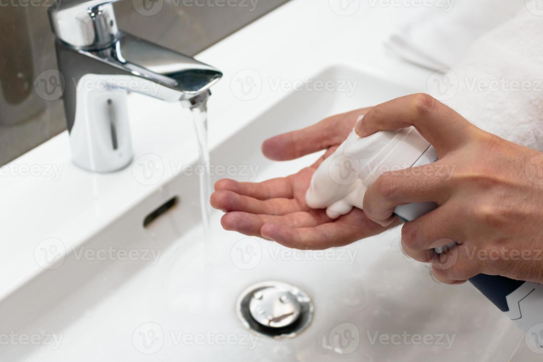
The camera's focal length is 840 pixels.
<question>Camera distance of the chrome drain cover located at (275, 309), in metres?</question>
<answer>Somewhere near 0.712 metres.</answer>
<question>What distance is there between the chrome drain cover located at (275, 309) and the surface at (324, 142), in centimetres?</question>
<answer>It's about 15.2 centimetres.</answer>
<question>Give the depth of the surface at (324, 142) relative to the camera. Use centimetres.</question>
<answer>Close to 74.1 centimetres.</answer>
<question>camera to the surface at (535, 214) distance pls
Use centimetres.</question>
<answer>It's about 57.9 centimetres away.</answer>
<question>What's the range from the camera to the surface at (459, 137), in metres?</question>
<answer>Looks like 0.583 metres.</answer>
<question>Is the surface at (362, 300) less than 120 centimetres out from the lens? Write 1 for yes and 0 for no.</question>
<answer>1</answer>
